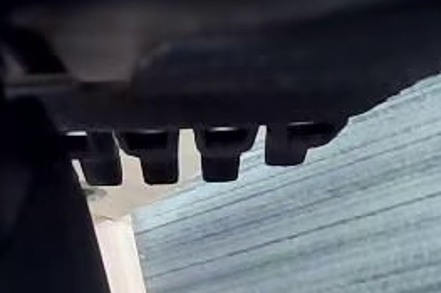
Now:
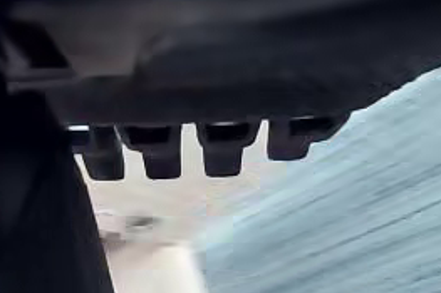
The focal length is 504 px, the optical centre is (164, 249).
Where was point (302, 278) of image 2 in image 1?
[243, 266]
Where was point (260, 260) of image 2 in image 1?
[202, 242]
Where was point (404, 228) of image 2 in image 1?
[352, 228]
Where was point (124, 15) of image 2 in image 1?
on the gripper
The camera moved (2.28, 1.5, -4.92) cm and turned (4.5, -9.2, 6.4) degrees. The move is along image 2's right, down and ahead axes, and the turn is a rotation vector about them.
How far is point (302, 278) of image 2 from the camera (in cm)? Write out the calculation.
Match in image 1: (243, 266)
Lens distortion: small
With the camera's turn undone = (243, 266) rotated by (-4.5, 9.2, -6.4) degrees = (333, 293)
Disparity in x = 333 - 302 = 31 px
Pixels from centre = 333 - 164 = 169 px
Depth = (focal length * move right - pixels from centre * move ahead) / disparity = (504 * 2.28 - 169 * (-4.92)) / 31 = (1149.12 - (-831.48)) / 31 = 1980.6 / 31 = 63.9 cm
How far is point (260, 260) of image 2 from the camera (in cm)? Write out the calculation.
Match in image 1: (202, 242)
Lens distortion: small
With the camera's turn undone = (202, 242) rotated by (-4.5, 9.2, -6.4) degrees = (286, 273)
Disparity in x = 286 - 260 = 26 px
Pixels from centre = 286 - 164 = 122 px
Depth = (focal length * move right - pixels from centre * move ahead) / disparity = (504 * 2.28 - 122 * (-4.92)) / 26 = (1149.12 - (-600.24)) / 26 = 1749.36 / 26 = 67.3 cm
